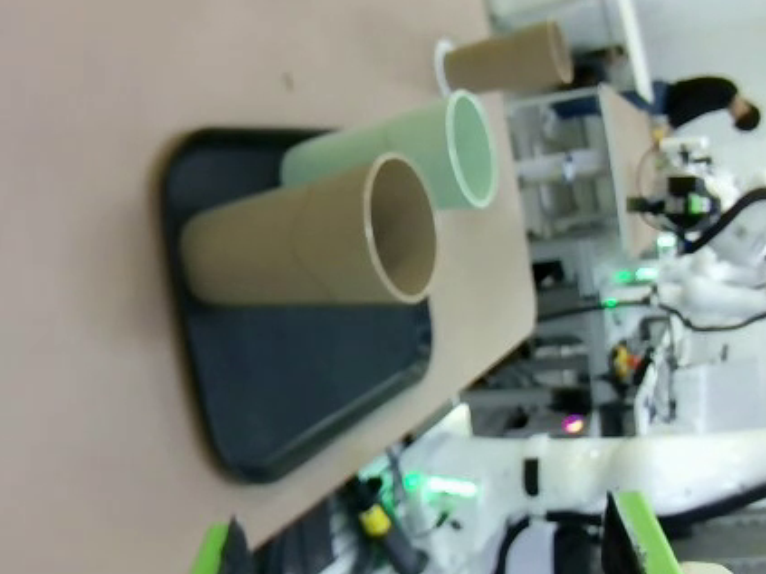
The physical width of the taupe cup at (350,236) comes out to 7.0 cm.
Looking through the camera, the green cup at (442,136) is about 44.7 cm away.
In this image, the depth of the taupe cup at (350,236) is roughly 34.8 cm.
